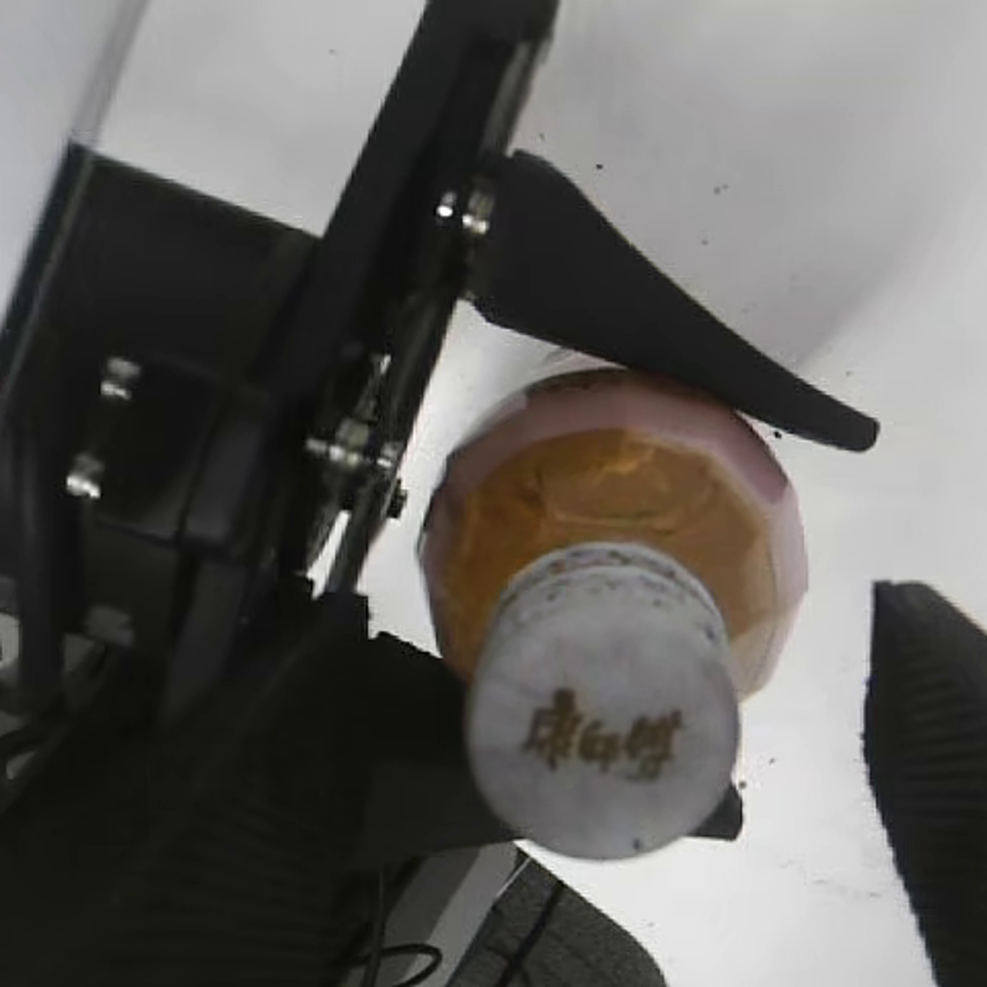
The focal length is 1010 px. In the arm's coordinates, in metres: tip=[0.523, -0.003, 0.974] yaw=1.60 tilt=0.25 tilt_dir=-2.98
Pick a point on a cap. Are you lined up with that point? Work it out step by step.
Cap: pixel (601, 710)
Spot straight below the gripper: (626, 667)
Error right in the image: about -0.002 m
Error up in the image: about 0.004 m
Image right, in the arm's axes = (cos(yaw), sin(yaw)) = (cos(1.60), sin(1.60)) = (-0.029, 1.000)
Image up, in the arm's axes = (-sin(yaw), cos(yaw)) = (-1.000, -0.029)
Move = error right * image right + error up * image up = -0.002 * (-0.029, 1.000) + 0.004 * (-1.000, -0.029) = (-0.004, -0.002) m
New position = tip + move = (0.523, -0.003) + (-0.004, -0.002) = (0.519, -0.005) m
Distance to move = sqrt((-0.004)^2 + (-0.002)^2) = 0.004 m
Lined up (within 0.02 m)? 0.004 < 0.02, so yes
